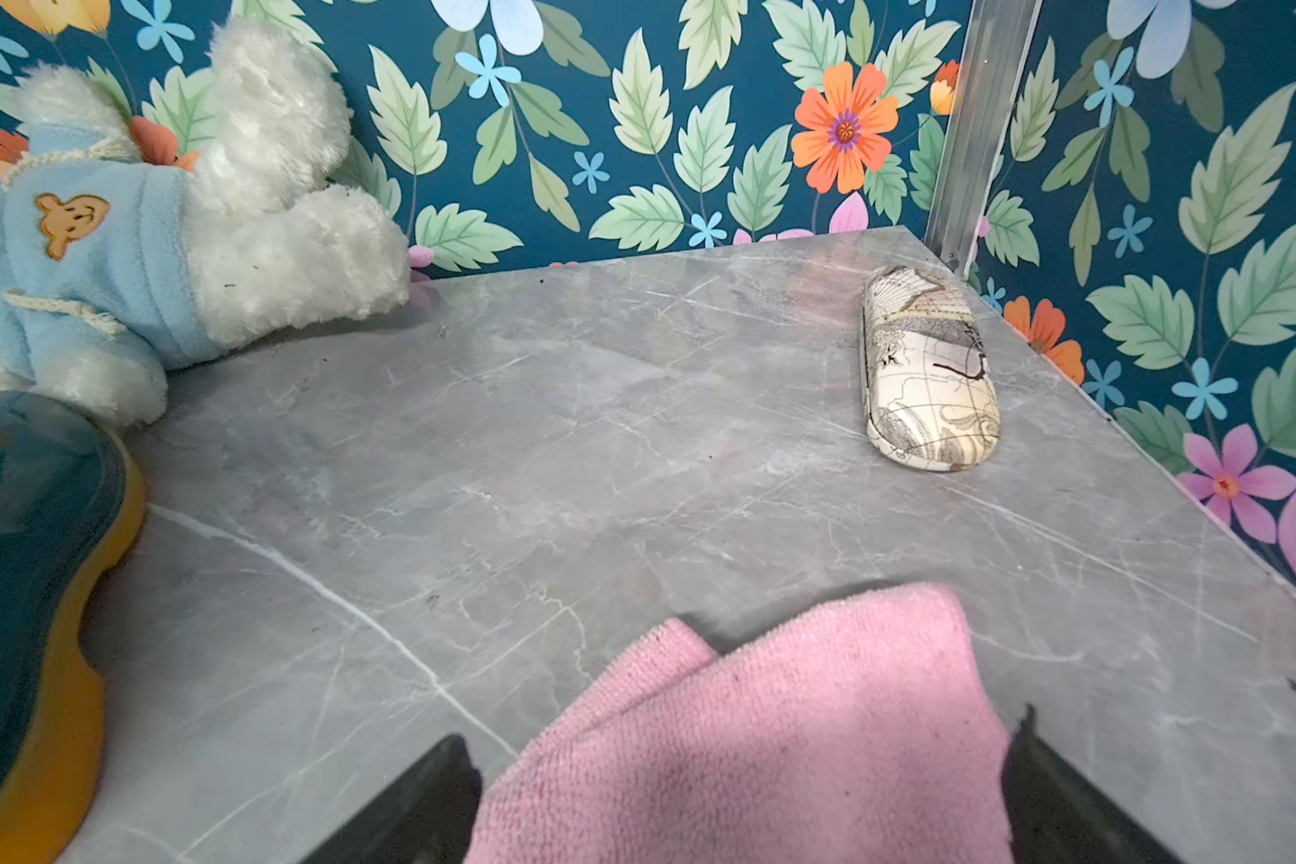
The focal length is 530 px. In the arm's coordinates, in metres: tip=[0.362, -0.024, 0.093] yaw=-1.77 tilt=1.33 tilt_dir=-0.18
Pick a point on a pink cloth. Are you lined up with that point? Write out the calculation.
Pink cloth: at (757, 797)
Where the gripper would land if it went straight down: (729, 857)
Gap right in the image ≈ 0.008 m
Gap up in the image ≈ 0.012 m
Image right, in the arm's axes = (cos(yaw), sin(yaw)) = (cos(-1.77), sin(-1.77)) = (-0.198, -0.980)
Image up, in the arm's axes = (-sin(yaw), cos(yaw)) = (0.980, -0.198)
Move = gap right × image right + gap up × image up = 0.008 × (-0.198, -0.980) + 0.012 × (0.980, -0.198) = (0.010, -0.010) m
Target = tip + move = (0.362, -0.024) + (0.010, -0.010) = (0.372, -0.034) m
Distance to move = √(0.010² + (-0.010)²) = 0.014 m
Lined up (within 0.02 m)? 0.014 < 0.02, so yes
